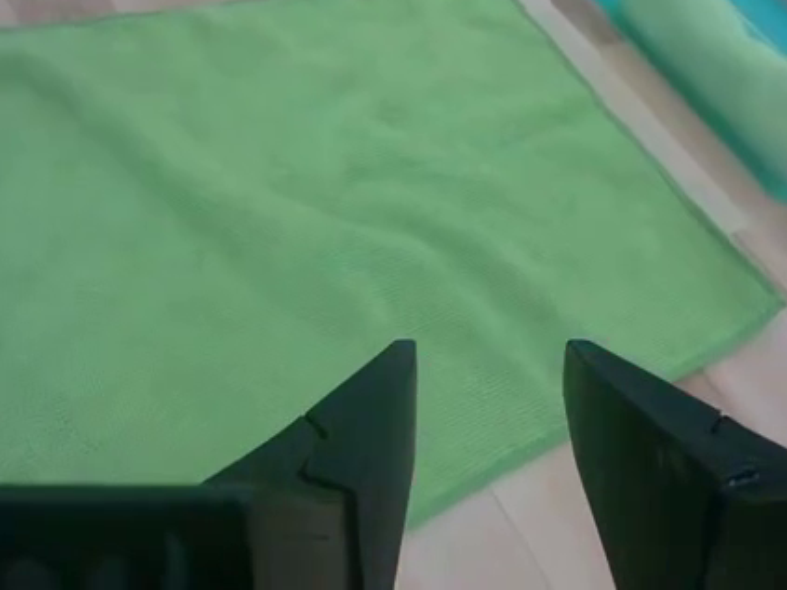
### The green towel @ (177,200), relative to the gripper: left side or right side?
left

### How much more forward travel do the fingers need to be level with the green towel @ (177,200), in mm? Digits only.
175

